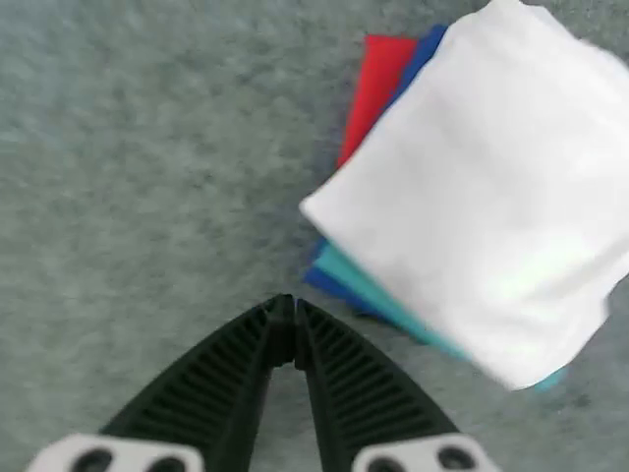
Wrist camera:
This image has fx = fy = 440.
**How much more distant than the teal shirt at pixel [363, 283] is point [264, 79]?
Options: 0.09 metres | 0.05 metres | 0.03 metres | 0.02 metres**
0.05 metres

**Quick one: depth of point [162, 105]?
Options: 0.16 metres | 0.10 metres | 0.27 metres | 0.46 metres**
0.27 metres

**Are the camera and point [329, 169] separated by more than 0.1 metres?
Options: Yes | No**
Yes

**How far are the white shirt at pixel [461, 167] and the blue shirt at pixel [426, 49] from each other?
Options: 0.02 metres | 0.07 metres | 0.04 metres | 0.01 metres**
0.07 metres

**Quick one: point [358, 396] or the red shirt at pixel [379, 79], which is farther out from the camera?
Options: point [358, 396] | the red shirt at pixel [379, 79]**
the red shirt at pixel [379, 79]

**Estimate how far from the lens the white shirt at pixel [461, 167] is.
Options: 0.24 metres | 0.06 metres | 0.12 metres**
0.24 metres

